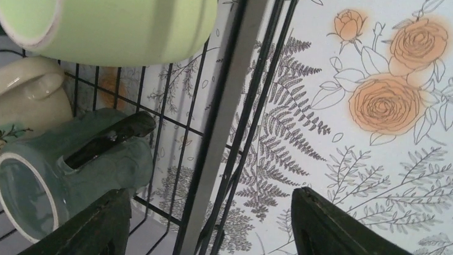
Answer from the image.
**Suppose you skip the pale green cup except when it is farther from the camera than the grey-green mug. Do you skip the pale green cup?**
yes

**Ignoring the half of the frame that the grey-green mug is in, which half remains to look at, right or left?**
right

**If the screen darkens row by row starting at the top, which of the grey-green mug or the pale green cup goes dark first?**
the pale green cup

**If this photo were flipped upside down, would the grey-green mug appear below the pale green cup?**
no

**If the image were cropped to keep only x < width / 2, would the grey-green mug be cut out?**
no

